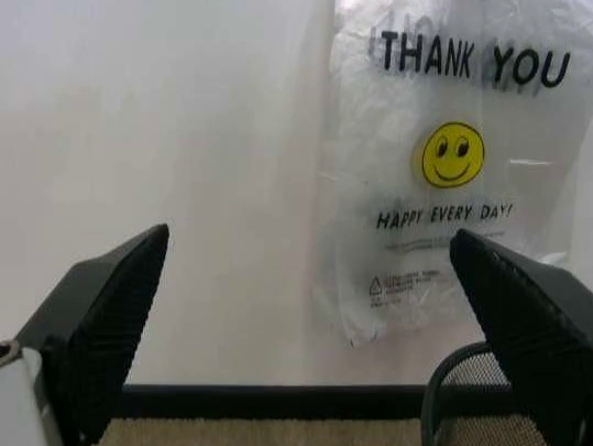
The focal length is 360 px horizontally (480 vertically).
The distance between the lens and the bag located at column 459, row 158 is 45.1 cm.
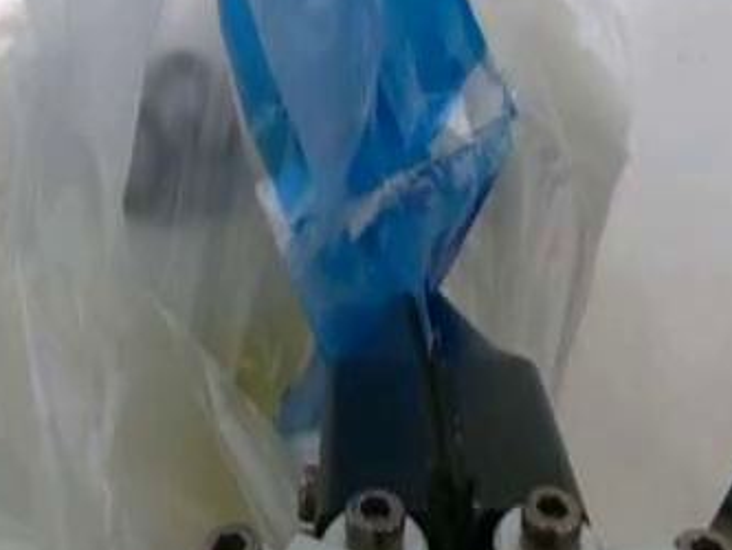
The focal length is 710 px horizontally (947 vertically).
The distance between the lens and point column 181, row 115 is 24.4 cm.
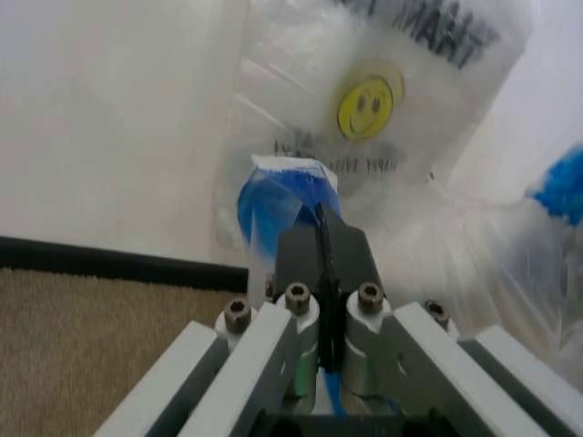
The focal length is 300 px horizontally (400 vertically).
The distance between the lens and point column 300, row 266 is 10.5 cm.
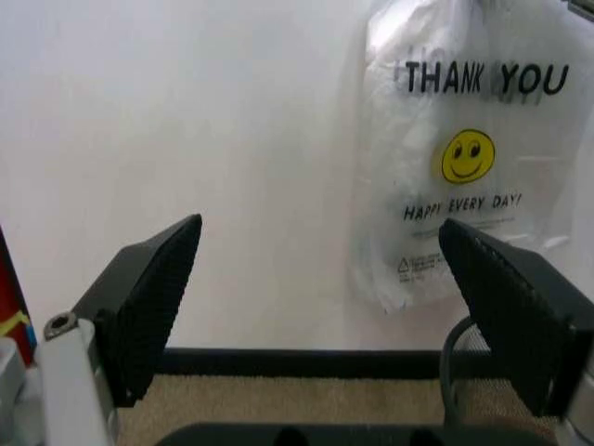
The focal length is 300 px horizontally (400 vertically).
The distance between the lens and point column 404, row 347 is 60.6 cm.
